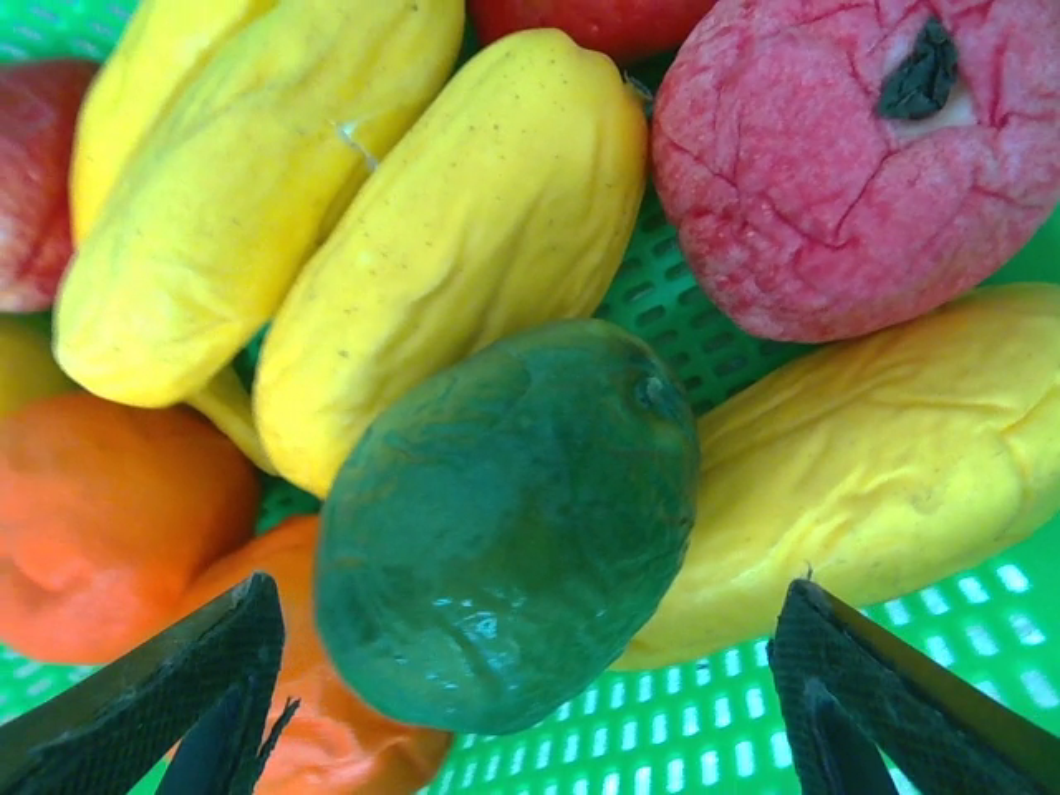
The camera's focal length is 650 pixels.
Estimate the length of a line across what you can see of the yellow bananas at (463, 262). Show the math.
Actual size ≈ 11.1 cm
Edges: (281, 474), (622, 79)
Size in the image = √((622 - 281)² + (474 - 79)²) = 522 px
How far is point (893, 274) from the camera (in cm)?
9.6
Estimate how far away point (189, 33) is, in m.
0.141
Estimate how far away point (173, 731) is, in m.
0.070
